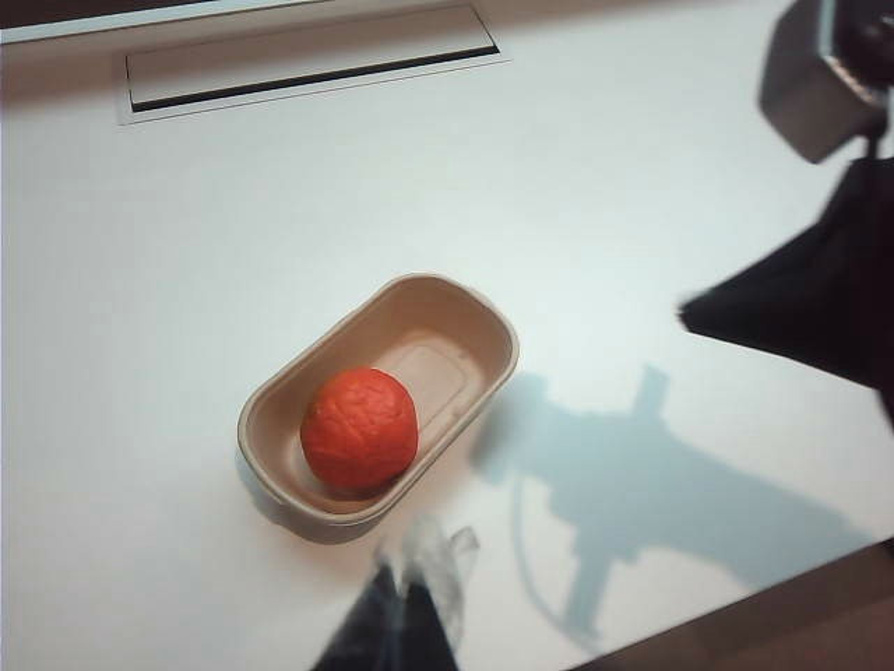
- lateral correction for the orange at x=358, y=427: left: 5.1 cm
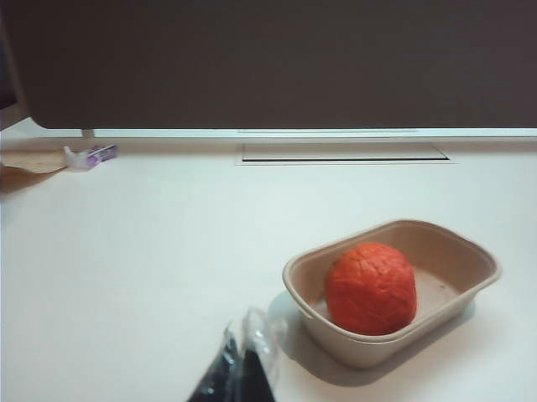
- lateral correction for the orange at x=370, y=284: right: 7.6 cm
